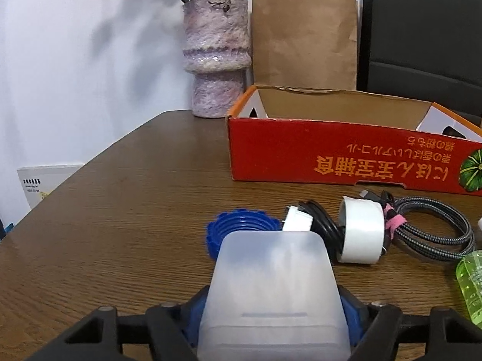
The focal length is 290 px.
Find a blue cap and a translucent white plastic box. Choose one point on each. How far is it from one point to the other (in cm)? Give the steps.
Blue cap: at (241, 219), depth ≈ 21.1 cm
Translucent white plastic box: at (273, 313), depth ≈ 10.6 cm
Difference across the image ≈ 4.3 cm
Depth difference = 21.1 − 10.6 = 10.5 cm
Straight-line distance = √(difference across the image² + depth difference²) = √(4.3² + 10.5²) = 11.3 cm
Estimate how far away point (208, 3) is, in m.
0.39
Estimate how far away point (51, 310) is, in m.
0.15
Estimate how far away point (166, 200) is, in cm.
27.8
